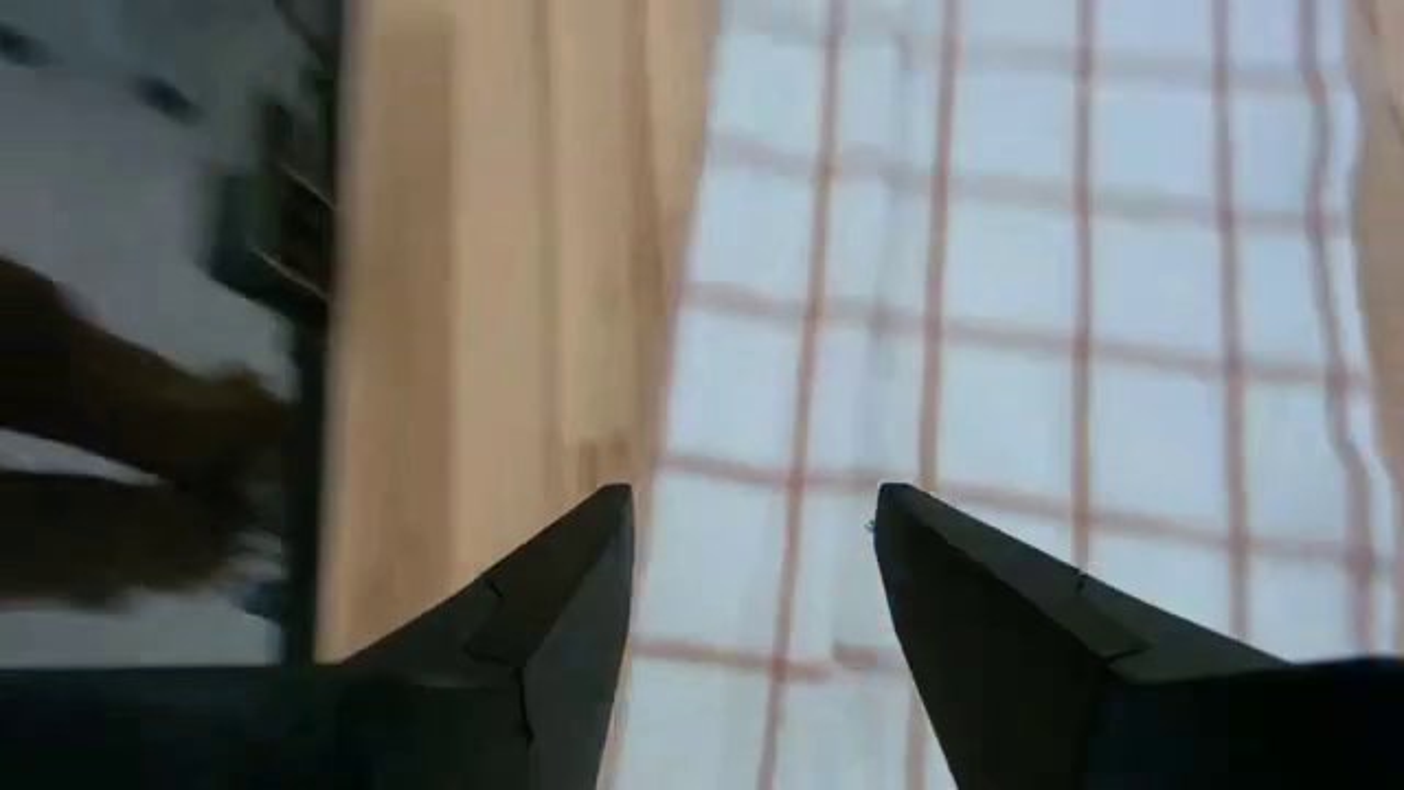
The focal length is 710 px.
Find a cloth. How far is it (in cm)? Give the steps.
Position in the image: (1021, 299)
Opposite edges: (670, 393), (1369, 393)
Span in the image = 1369 − 670 = 699 px
Real span ≈ 26.4 cm
Distance from the camera = focal length × real span / span in the image = 710 × 26.4 / 699 = 26.8 cm
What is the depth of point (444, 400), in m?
0.28
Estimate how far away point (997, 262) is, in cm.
28.2
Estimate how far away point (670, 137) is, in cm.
30.2
